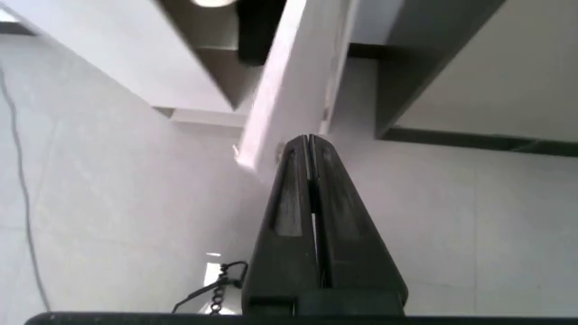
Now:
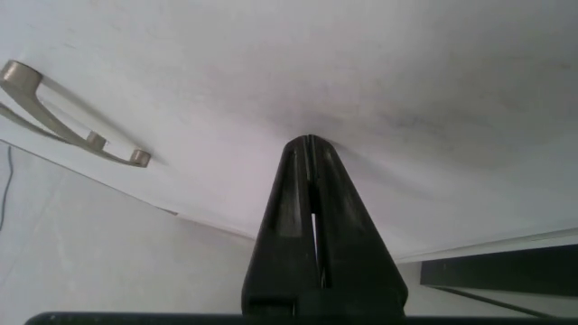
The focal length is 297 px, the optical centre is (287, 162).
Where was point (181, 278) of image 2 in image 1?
[185, 168]
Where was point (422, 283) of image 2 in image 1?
[376, 135]
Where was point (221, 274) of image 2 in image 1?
[218, 161]
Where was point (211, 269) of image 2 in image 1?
[209, 158]
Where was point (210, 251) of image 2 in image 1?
[205, 144]
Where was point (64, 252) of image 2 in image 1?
[82, 163]
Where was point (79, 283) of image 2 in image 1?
[102, 184]
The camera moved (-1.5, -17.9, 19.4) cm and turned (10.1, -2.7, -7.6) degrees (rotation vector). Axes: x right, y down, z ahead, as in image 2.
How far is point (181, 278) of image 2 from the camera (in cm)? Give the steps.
In image 1: (185, 168)
Lens distortion: small
With the camera's turn undone = (185, 168) rotated by (-10.1, 2.7, 7.6) degrees = (196, 208)
Disparity in y = 208 - 278 = -70 px
Pixels from centre = 208 - 162 = 46 px
Depth = (focal length * move down - pixels from centre * move ahead) / disparity = (297 * (-17.9) - 46 * 19.4) / (-70) = (-5316.3 - 892.4) / (-70) = -6208.7 / (-70) = 88.7 cm
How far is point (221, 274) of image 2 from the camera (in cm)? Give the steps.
In image 1: (218, 161)
Lens distortion: small
With the camera's turn undone = (218, 161) rotated by (-10.1, 2.7, 7.6) degrees = (229, 205)
Disparity in y = 205 - 274 = -69 px
Pixels from centre = 205 - 162 = 43 px
Depth = (focal length * move down - pixels from centre * move ahead) / disparity = (297 * (-17.9) - 43 * 19.4) / (-69) = (-5316.3 - 834.2) / (-69) = -6150.5 / (-69) = 89.1 cm
